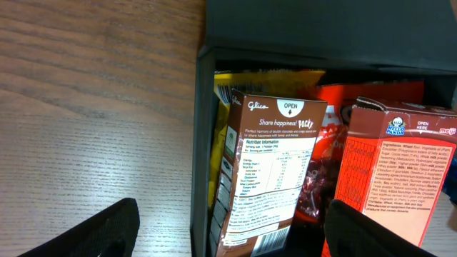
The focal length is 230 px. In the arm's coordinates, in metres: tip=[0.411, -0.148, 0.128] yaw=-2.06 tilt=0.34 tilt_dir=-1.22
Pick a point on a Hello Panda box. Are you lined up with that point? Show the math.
Hello Panda box: pixel (400, 145)
Spot straight below the gripper: (196, 135)
Offset right in the picture ~ 0.138 m
Offset up in the picture ~ 0.008 m (measured in the arm's xy plane; from this camera angle, the point appears below the landing spot)
Picture right, in the arm's axes = (cos(yaw), sin(yaw)) = (cos(-2.06), sin(-2.06)) = (-0.470, -0.883)
Picture up, in the arm's axes = (-sin(yaw), cos(yaw)) = (0.883, -0.470)
Move = offset right * picture right + offset up * picture up = 0.138 * (-0.470, -0.883) + 0.008 * (0.883, -0.470) = (-0.058, -0.126) m
Goal = tip + move = (0.411, -0.148) + (-0.058, -0.126) = (0.353, -0.274) m
Distance to move = sqrt((-0.058)**2 + (-0.126)**2) = 0.139 m
Lined up (within 0.02 m)? 0.139 >= 0.02, so no
